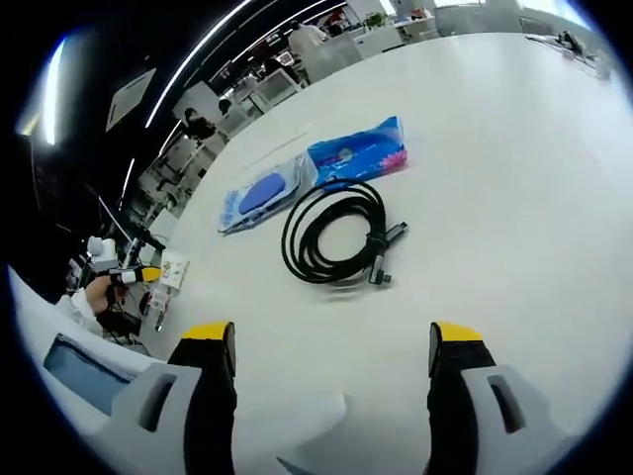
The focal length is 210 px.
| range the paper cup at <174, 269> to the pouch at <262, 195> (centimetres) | 29.5 |
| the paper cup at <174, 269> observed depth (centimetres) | 38.9 |
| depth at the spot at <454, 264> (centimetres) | 14.1 |
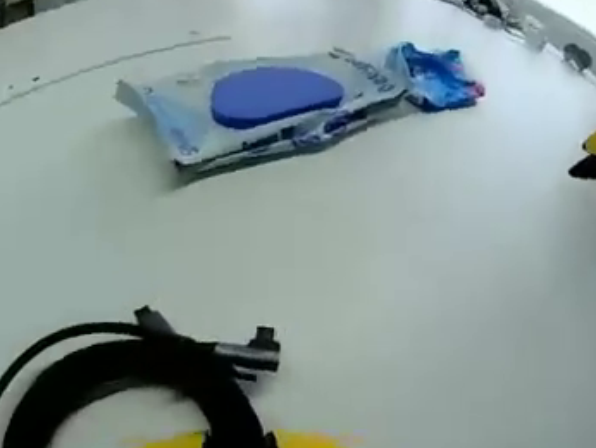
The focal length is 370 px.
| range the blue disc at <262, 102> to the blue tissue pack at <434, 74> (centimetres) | 22.1 |
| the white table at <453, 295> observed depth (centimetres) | 17.3 |
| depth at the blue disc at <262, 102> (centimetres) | 24.9 |
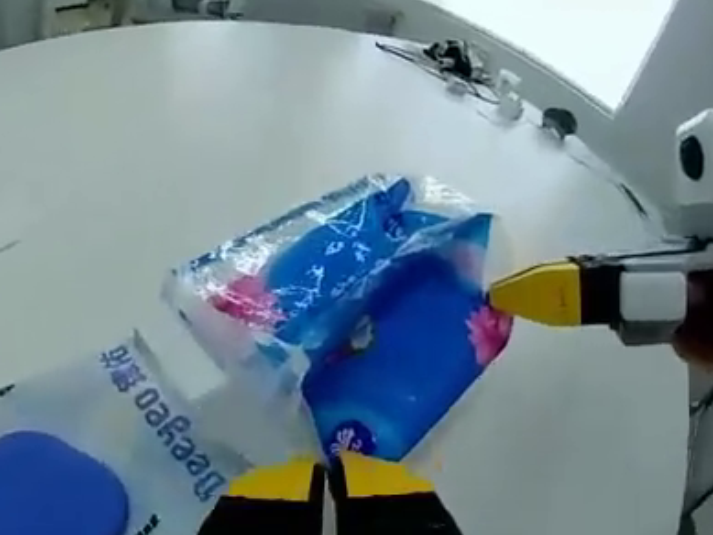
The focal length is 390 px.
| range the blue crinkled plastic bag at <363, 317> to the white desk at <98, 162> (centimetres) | 29.7 |
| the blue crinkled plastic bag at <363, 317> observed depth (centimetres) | 13.9 |
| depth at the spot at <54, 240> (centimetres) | 21.1 |
